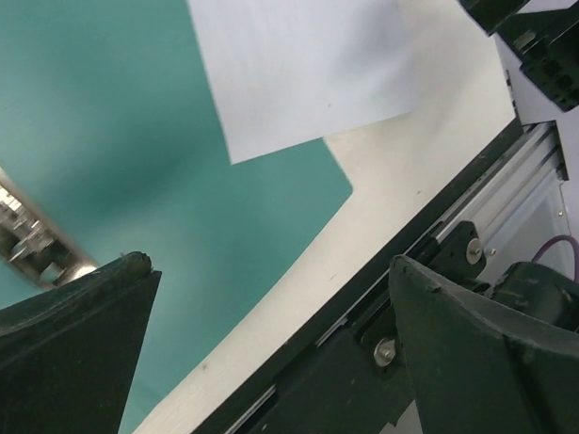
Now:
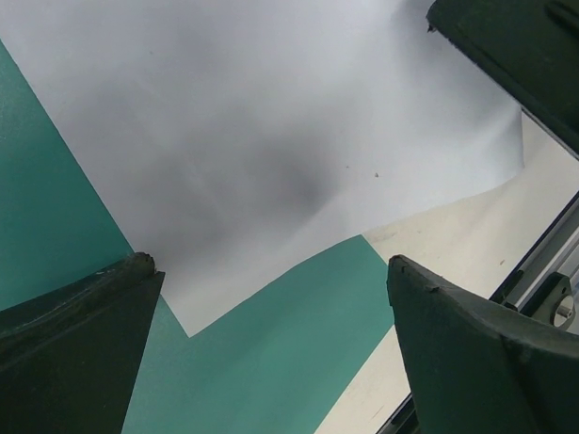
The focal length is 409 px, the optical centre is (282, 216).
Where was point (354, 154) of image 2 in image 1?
[313, 81]
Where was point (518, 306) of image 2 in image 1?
[438, 235]
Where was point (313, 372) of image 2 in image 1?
[289, 217]
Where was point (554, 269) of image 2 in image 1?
[464, 216]
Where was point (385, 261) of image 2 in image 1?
[334, 155]
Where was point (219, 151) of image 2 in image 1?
[245, 57]
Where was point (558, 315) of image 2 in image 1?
[470, 253]
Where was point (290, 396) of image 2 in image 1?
[274, 229]
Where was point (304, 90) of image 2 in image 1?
[287, 40]
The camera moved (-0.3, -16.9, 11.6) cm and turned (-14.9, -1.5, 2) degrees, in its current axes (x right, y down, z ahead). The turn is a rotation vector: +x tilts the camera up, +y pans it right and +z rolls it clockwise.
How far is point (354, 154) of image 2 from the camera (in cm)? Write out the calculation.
Match in image 1: (313, 81)
Lens distortion: small
With the camera's turn undone = (313, 81) rotated by (14.9, 1.5, -2) degrees = (321, -53)
Parallax in y = -53 - 154 = -207 px
Pixels from centre = -53 - 216 = -269 px
Depth = (focal length * move down - pixels from centre * move ahead) / parallax = (409 * (-16.9) - (-269) * 11.6) / (-207) = (-6912.1 - (-3120.4)) / (-207) = -3791.7 / (-207) = 18.3 cm
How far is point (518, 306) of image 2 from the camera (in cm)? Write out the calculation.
Match in image 1: (438, 235)
Lens distortion: small
With the camera's turn undone = (438, 235) rotated by (14.9, 1.5, -2) degrees = (453, 121)
Parallax in y = 121 - 306 = -185 px
Pixels from centre = 121 - 216 = -95 px
Depth = (focal length * move down - pixels from centre * move ahead) / parallax = (409 * (-16.9) - (-95) * 11.6) / (-185) = (-6912.1 - (-1102)) / (-185) = -5810.1 / (-185) = 31.4 cm
